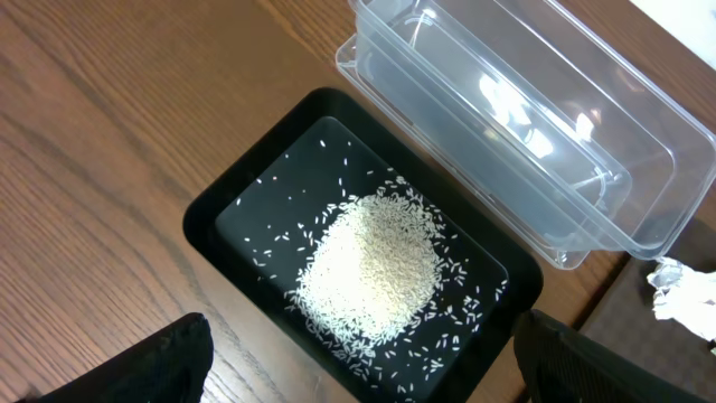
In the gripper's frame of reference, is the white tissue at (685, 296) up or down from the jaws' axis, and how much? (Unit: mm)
157 millimetres down
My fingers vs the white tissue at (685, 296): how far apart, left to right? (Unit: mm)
307 millimetres to the right
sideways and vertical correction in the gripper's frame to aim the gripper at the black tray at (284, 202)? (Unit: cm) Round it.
7 centimetres to the left and 8 centimetres down
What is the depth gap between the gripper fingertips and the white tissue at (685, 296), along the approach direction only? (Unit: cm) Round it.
20 centimetres
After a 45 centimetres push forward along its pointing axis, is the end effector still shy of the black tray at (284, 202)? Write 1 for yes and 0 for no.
0
